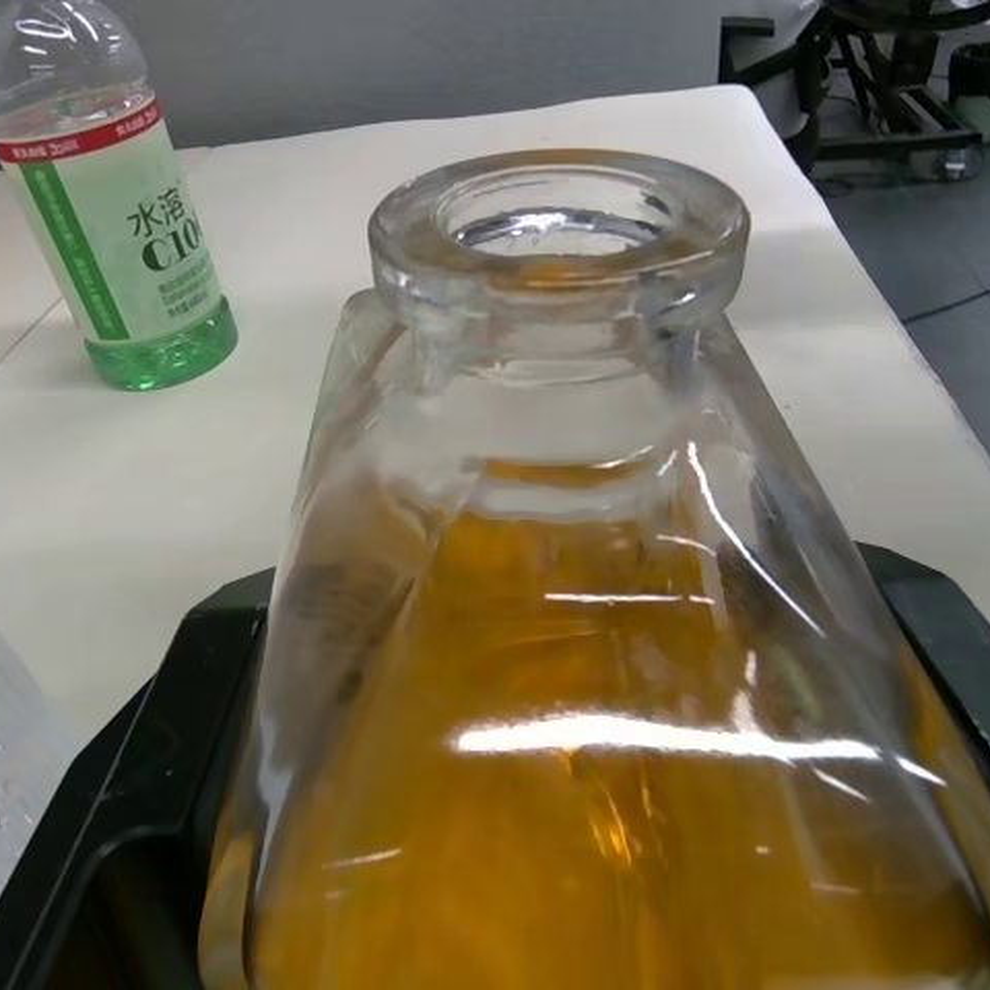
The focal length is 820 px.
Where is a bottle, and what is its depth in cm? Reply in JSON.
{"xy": [54, 71], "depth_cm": 27.4}
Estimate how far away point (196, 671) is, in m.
0.064
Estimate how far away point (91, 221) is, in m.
0.299
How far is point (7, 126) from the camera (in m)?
0.286
